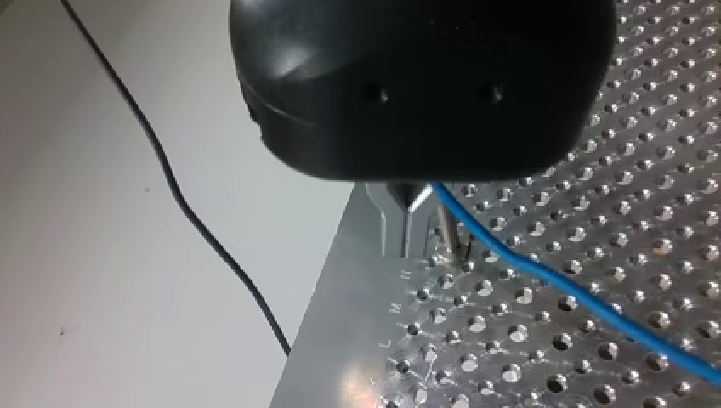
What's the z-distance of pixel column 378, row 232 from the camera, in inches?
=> 11.9
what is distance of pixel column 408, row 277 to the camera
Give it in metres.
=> 0.283
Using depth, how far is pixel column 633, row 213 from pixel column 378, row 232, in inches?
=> 5.4
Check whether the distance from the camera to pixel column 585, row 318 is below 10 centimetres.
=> no
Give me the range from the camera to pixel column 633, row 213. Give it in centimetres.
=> 27.2
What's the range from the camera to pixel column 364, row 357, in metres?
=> 0.266
